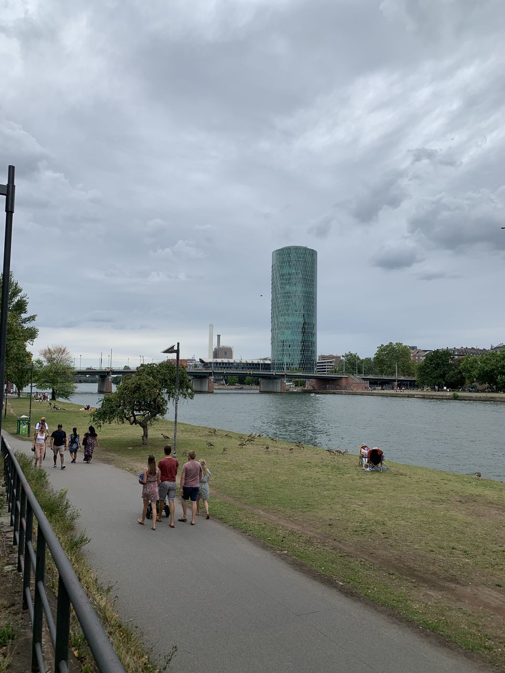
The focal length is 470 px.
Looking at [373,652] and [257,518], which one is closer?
[373,652]

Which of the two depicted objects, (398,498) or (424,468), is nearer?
(398,498)

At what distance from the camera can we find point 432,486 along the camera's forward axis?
19320 mm

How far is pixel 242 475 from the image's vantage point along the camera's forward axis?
19925 millimetres

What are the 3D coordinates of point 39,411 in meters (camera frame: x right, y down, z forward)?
(-23.92, 8.51, 52.75)

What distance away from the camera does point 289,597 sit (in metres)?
7.69

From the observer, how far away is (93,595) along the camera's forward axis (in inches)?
254

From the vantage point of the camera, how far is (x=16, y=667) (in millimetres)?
3950

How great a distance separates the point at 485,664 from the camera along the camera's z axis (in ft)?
19.9

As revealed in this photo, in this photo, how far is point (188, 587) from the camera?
7.87 m

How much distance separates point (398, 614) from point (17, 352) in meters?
36.7

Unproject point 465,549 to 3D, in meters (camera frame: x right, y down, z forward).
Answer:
(4.98, 5.01, 11.00)

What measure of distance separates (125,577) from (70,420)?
37995 millimetres

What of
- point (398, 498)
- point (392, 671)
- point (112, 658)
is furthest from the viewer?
point (398, 498)

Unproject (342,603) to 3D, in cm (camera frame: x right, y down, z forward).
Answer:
(144, 430, 755)

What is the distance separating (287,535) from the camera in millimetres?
11405

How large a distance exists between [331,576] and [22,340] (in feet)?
119

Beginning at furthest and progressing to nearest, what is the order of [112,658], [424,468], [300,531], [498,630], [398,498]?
[424,468], [398,498], [300,531], [498,630], [112,658]

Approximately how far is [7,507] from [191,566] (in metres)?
3.75

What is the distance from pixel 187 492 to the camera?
1272 cm

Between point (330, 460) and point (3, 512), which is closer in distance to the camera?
point (3, 512)

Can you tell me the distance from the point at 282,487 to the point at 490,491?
8.63 m

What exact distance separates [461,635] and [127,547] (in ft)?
21.2
